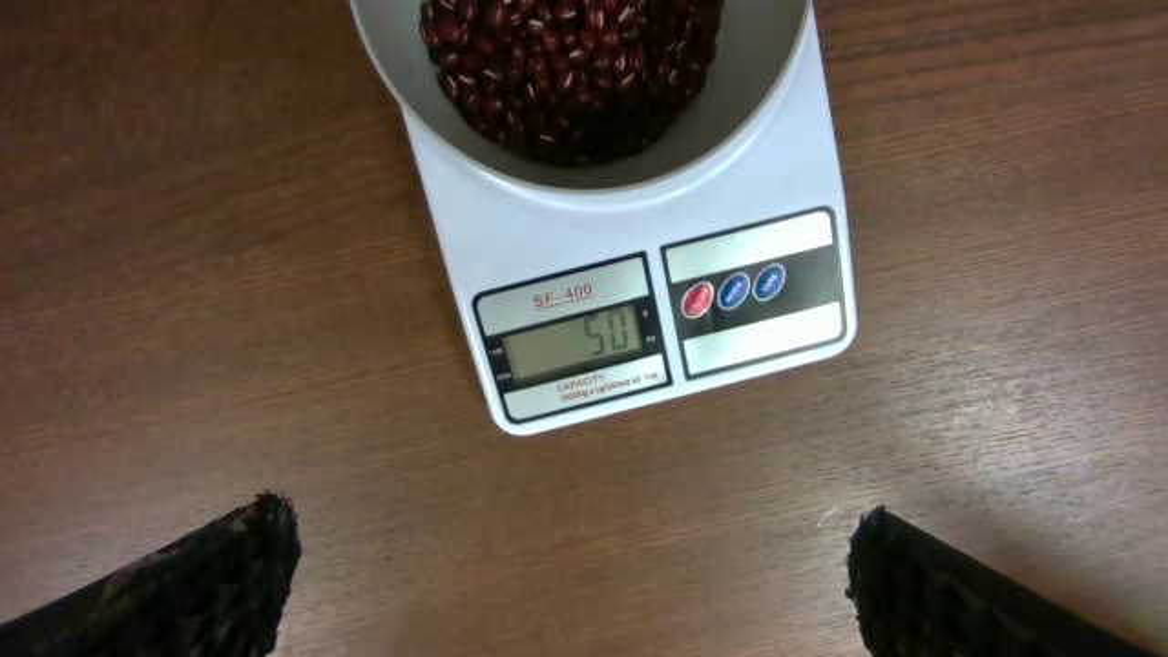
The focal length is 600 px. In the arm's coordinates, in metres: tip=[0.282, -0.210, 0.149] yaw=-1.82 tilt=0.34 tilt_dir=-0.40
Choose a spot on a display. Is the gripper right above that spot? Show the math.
Display: at (590, 340)
Spot straight below the gripper: (563, 372)
Offset right in the picture: about 0.010 m
Offset up in the picture: about 0.013 m
Picture right, in the arm's axes = (cos(yaw), sin(yaw)) = (cos(-1.82), sin(-1.82)) = (-0.247, -0.969)
Picture up, in the arm's axes = (-sin(yaw), cos(yaw)) = (0.969, -0.247)
Move = offset right * picture right + offset up * picture up = 0.010 * (-0.247, -0.969) + 0.013 * (0.969, -0.247) = (0.010, -0.013) m
Goal = tip + move = (0.282, -0.210) + (0.010, -0.013) = (0.292, -0.223) m
Length of the move = sqrt(0.010^2 + (-0.013)^2) = 0.016 m
Lined up (within 0.02 m)? 0.016 < 0.02, so yes
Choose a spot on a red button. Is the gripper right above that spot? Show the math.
Red button: at (699, 294)
Spot straight below the gripper: (563, 372)
Offset right in the picture: about 0.053 m
Offset up in the picture: about 0.031 m
Picture right, in the arm's axes = (cos(yaw), sin(yaw)) = (cos(-1.82), sin(-1.82)) = (-0.247, -0.969)
Picture up, in the arm's axes = (-sin(yaw), cos(yaw)) = (0.969, -0.247)
Move = offset right * picture right + offset up * picture up = 0.053 * (-0.247, -0.969) + 0.031 * (0.969, -0.247) = (0.017, -0.059) m
Goal = tip + move = (0.282, -0.210) + (0.017, -0.059) = (0.299, -0.269) m
Length of the move = sqrt(0.017^2 + (-0.059)^2) = 0.061 m
Lined up (within 0.02 m)? 0.061 >= 0.02, so no
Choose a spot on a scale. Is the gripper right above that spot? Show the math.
Scale: at (650, 272)
Spot straight below the gripper: (563, 372)
Offset right in the picture: about 0.032 m
Offset up in the picture: about 0.039 m
Picture right, in the arm's axes = (cos(yaw), sin(yaw)) = (cos(-1.82), sin(-1.82)) = (-0.247, -0.969)
Picture up, in the arm's axes = (-sin(yaw), cos(yaw)) = (0.969, -0.247)
Move = offset right * picture right + offset up * picture up = 0.032 * (-0.247, -0.969) + 0.039 * (0.969, -0.247) = (0.030, -0.041) m
Goal = tip + move = (0.282, -0.210) + (0.030, -0.041) = (0.312, -0.251) m
Length of the move = sqrt(0.030^2 + (-0.041)^2) = 0.051 m
Lined up (within 0.02 m)? 0.051 >= 0.02, so no
